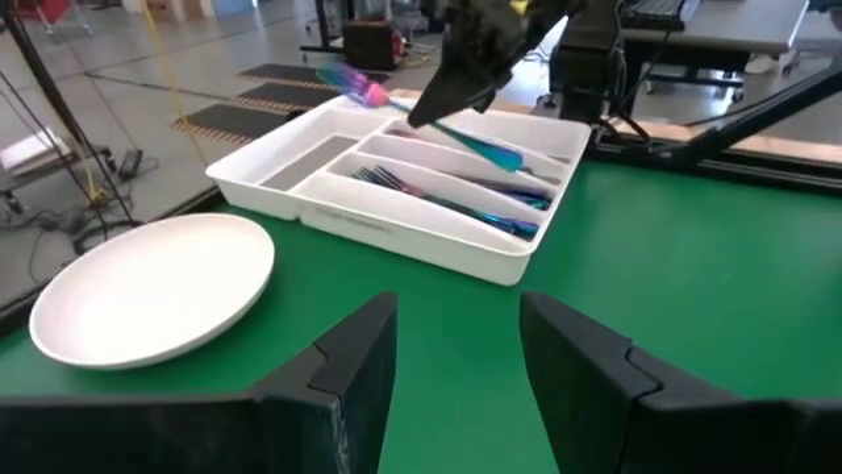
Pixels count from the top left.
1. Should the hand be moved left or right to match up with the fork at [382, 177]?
left
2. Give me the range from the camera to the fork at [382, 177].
49.7 cm
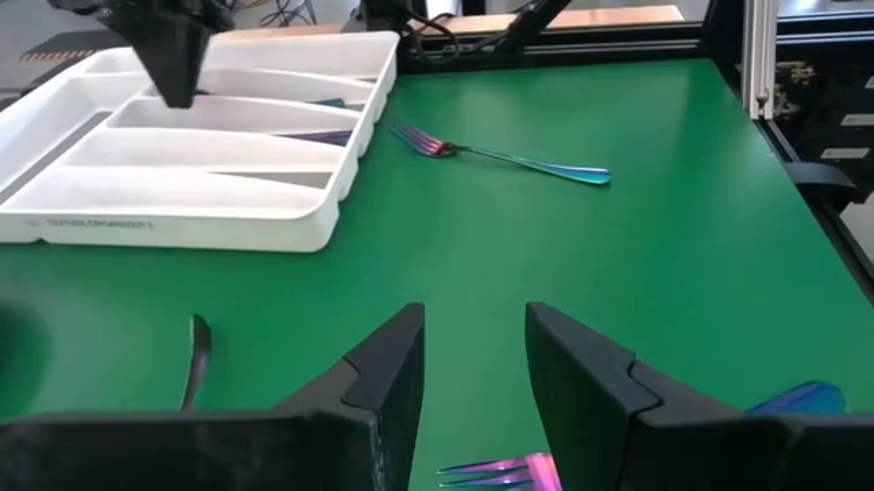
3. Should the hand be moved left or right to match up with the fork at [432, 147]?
left
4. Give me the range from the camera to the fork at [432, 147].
40.5 cm
